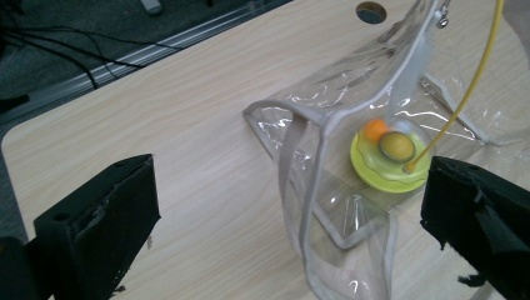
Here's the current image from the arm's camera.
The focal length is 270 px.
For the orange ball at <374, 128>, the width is 2.3 centimeters.
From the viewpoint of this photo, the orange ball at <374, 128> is 30.6 centimeters away.
